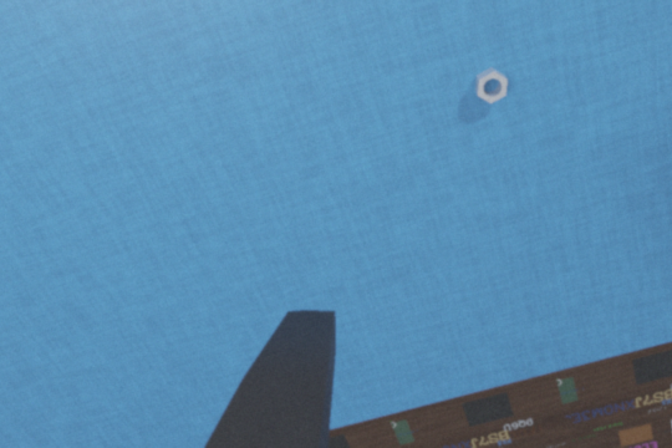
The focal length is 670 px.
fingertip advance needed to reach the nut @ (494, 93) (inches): 11.0
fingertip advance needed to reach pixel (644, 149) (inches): 11.3
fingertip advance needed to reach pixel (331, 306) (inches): 10.8
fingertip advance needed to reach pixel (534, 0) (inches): 11.3
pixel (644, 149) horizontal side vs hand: right
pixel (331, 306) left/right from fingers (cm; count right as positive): -6.2
